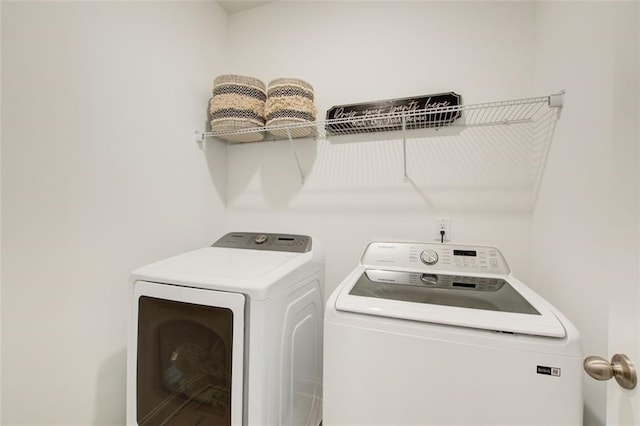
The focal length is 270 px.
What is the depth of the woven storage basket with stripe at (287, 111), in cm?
156.9
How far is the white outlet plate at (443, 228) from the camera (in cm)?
154.7
